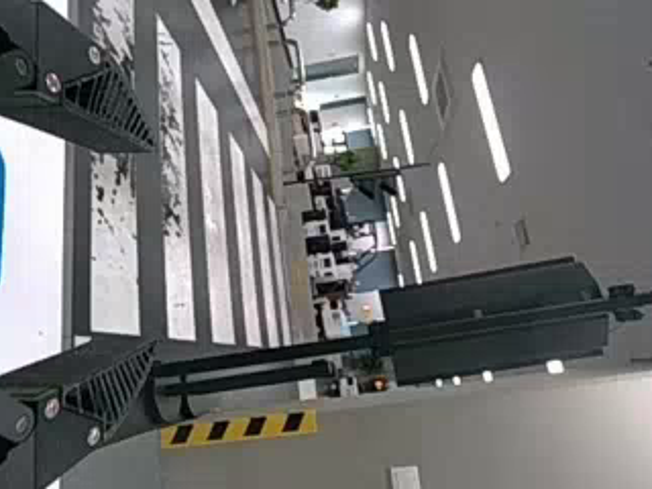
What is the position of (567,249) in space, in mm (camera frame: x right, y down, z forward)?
(1846, 39, 3462)

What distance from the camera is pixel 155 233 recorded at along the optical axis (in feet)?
8.153

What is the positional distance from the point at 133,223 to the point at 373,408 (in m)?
1.509

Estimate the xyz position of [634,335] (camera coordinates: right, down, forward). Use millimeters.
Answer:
(1880, 554, 2769)

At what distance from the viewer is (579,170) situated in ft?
10.221

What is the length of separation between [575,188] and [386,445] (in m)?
2.295

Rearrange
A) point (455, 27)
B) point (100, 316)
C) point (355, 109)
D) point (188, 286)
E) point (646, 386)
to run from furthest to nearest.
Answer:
point (355, 109), point (455, 27), point (188, 286), point (646, 386), point (100, 316)

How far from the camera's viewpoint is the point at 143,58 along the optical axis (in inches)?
104.63

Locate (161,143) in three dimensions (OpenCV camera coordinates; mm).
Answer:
(-1039, -638, 2745)

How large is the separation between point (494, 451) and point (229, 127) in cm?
377.3

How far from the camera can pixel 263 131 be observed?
21.872 feet

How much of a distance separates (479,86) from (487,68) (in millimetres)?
236

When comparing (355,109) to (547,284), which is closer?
(547,284)

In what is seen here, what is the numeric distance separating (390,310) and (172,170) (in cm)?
194.4

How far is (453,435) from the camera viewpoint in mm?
2037

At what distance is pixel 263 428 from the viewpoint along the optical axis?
6.908 feet

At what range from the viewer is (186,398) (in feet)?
8.086

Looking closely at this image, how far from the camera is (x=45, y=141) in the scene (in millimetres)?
514

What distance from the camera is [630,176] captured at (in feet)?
8.417

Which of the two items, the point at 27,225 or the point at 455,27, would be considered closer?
the point at 27,225

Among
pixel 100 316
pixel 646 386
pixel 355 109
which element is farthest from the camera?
pixel 355 109

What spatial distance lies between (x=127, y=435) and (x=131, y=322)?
0.497 meters

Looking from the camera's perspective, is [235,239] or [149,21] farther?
[235,239]
